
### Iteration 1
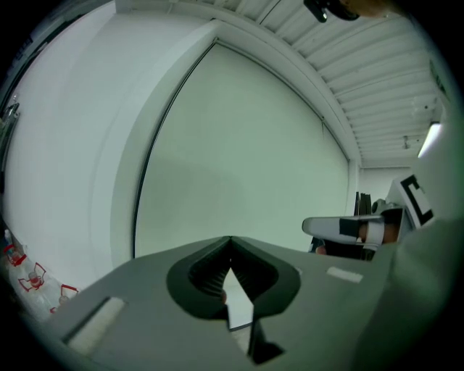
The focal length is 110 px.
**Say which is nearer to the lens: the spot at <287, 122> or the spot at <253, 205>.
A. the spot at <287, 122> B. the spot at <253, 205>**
B

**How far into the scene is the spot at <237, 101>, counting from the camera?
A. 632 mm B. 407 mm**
A


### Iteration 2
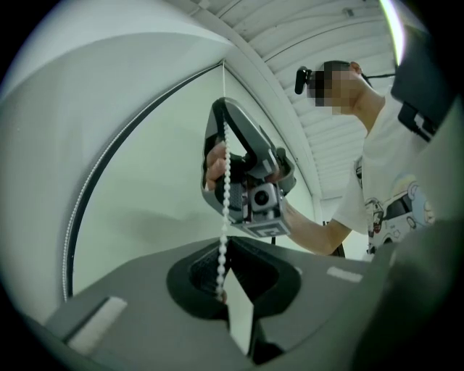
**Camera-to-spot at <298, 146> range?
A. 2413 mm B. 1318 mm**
B

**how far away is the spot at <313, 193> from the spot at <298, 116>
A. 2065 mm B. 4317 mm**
A

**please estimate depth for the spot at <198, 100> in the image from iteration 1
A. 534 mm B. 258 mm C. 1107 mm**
A

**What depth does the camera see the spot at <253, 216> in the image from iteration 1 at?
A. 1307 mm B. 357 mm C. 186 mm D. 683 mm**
D


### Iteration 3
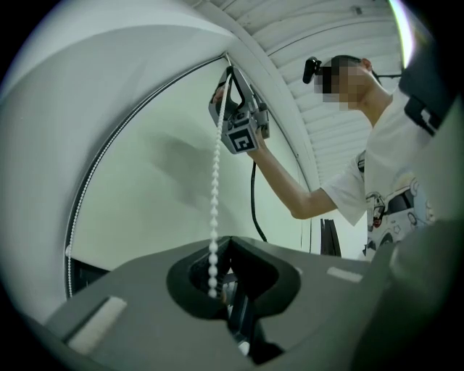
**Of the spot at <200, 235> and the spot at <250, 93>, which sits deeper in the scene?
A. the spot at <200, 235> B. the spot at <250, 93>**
A

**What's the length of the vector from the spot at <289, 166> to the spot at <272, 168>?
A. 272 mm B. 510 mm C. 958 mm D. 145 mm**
C

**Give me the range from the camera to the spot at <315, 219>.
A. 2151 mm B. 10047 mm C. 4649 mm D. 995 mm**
A

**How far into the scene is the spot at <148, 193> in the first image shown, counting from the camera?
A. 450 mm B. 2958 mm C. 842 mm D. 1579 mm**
A


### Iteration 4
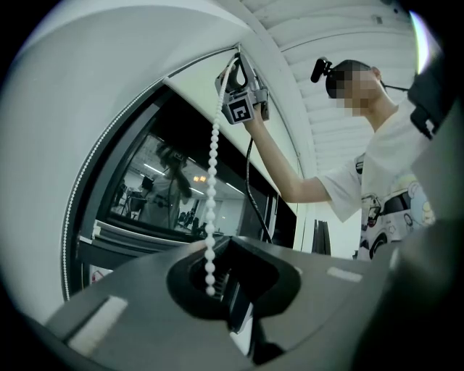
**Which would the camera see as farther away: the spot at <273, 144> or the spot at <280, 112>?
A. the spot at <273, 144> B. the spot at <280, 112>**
B

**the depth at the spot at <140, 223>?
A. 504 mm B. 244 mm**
B

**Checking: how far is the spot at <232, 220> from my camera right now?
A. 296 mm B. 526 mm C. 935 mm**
B


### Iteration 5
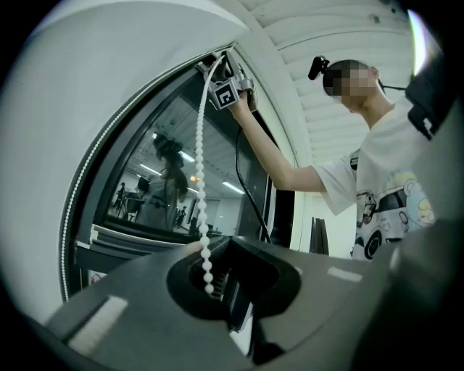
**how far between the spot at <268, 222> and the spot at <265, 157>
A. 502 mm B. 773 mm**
A

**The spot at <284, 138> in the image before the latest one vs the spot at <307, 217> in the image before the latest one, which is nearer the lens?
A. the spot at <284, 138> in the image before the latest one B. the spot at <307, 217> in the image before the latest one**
A

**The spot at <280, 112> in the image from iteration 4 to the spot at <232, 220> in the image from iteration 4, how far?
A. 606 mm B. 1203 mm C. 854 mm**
B

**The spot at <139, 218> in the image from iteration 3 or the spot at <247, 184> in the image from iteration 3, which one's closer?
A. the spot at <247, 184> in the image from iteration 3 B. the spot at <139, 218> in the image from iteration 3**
B

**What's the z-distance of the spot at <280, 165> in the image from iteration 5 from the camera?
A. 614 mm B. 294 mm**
B

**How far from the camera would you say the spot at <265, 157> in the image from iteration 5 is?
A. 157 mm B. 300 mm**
B

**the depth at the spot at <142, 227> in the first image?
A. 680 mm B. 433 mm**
B

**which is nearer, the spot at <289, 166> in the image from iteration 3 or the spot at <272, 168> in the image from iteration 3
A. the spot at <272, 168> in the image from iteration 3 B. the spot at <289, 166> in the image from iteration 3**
A

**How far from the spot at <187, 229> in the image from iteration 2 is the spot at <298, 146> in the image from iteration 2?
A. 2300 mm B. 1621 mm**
B

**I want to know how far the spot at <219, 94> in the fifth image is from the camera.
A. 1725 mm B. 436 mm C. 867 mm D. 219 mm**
D

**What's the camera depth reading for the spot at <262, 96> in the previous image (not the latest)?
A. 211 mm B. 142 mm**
A

